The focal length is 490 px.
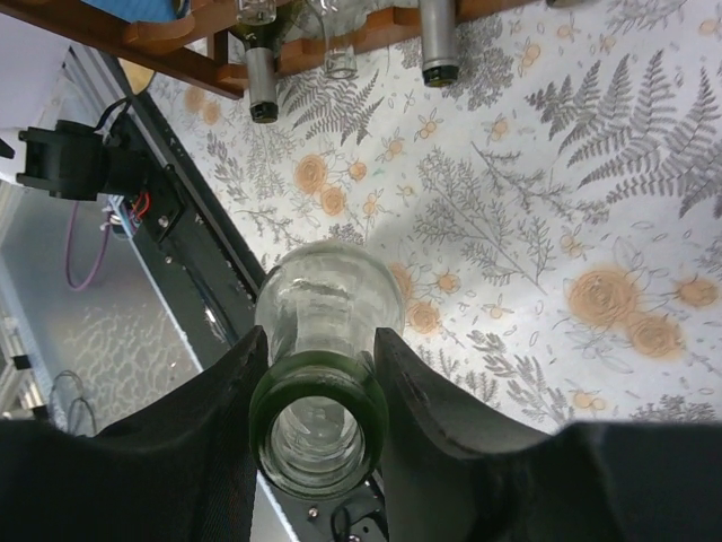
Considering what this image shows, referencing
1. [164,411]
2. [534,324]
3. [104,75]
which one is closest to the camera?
[164,411]

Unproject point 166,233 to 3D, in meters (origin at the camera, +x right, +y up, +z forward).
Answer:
(-0.255, 0.049, 0.621)

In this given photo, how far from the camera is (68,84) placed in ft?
2.48

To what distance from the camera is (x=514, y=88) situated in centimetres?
39.9

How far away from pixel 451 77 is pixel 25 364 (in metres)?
0.88

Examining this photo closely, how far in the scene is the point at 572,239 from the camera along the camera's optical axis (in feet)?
1.24

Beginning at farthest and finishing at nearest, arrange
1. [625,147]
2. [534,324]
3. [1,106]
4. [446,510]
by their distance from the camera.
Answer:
[1,106], [534,324], [625,147], [446,510]

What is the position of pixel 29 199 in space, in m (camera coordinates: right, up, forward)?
(-0.593, 0.129, 0.827)

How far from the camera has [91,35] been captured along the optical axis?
398 millimetres

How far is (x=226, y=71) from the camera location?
0.51m

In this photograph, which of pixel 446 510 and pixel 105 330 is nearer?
pixel 446 510

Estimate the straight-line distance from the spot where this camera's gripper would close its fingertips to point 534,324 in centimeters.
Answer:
28.6

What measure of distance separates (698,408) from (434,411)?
0.34m

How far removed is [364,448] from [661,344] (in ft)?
1.03

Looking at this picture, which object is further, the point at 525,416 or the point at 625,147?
the point at 525,416

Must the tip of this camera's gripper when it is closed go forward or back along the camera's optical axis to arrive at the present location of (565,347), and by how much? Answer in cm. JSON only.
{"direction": "forward", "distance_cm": 23.2}

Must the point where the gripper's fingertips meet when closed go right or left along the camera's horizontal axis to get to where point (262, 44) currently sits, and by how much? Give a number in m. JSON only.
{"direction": "left", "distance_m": 0.087}

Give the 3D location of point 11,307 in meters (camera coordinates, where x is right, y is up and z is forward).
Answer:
(-0.664, -0.070, 0.873)

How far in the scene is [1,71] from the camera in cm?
71.8

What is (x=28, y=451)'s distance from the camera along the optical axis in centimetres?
3.2

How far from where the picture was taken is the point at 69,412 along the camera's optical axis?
2.483ft

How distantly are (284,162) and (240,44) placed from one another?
13.6 centimetres

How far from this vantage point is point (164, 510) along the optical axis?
0.175 ft

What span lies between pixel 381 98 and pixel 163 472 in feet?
1.48

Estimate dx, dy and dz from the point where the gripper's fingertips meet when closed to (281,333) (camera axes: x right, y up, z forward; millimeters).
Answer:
(-13, 0, 5)

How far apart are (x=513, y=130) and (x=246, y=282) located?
323 mm

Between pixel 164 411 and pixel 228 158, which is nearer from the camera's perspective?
pixel 164 411
